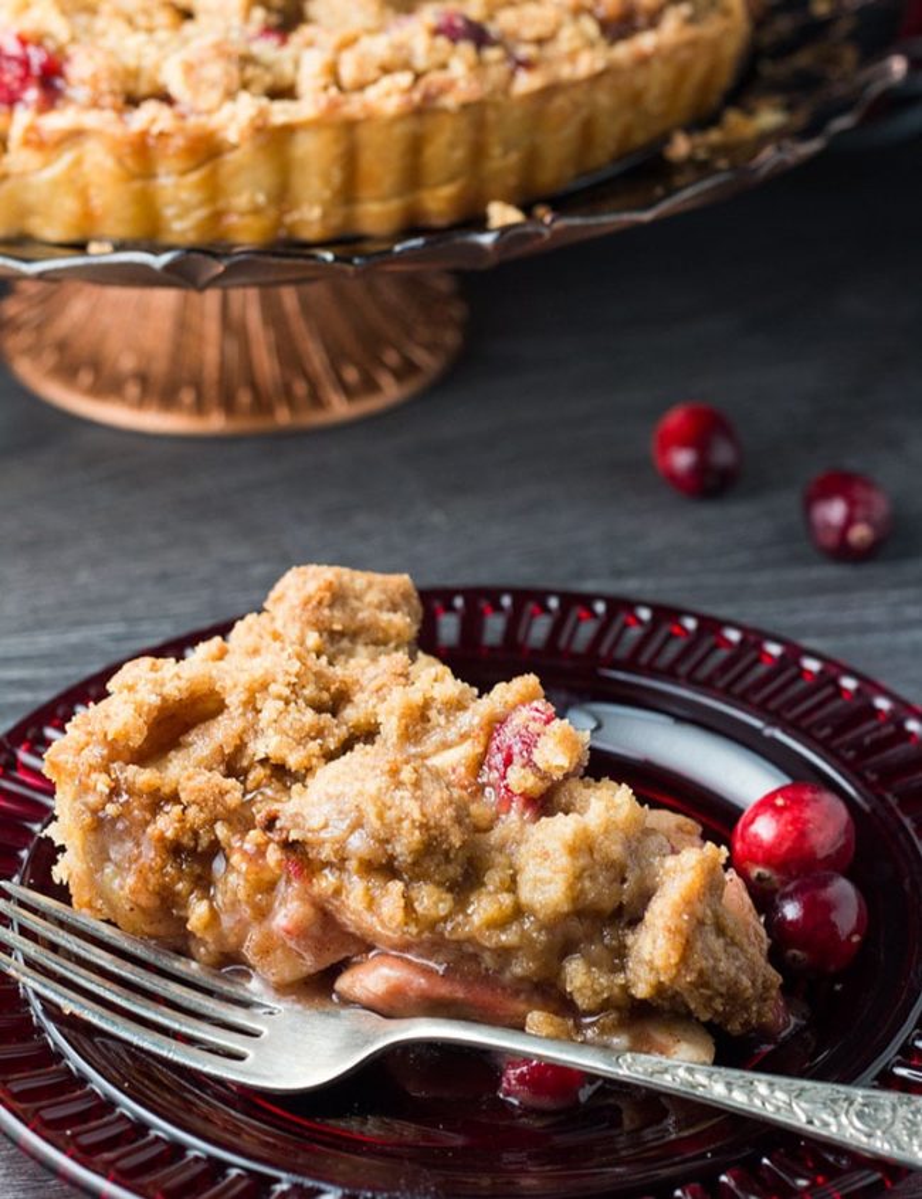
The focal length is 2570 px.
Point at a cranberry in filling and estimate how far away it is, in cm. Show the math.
Position in the image: (518, 758)
Endpoints: (504, 813), (528, 704)
Apparent size = sqrt((528 - 504)^2 + (813 - 704)^2) = 112 px
Actual size: about 1.7 cm
Depth = focal length * actual size / apparent size = 2570 * 1.7 / 112 = 39.0 cm
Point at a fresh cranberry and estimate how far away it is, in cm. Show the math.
Position in the image: (792, 836)
Endpoints: (734, 863), (847, 812)
Apparent size = sqrt((847 - 734)^2 + (863 - 812)^2) = 124 px
Actual size: about 1.9 cm
Depth = focal length * actual size / apparent size = 2570 * 1.9 / 124 = 39.4 cm
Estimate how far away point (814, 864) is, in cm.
39.9
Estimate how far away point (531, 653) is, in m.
0.456
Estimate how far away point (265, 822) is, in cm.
37.6
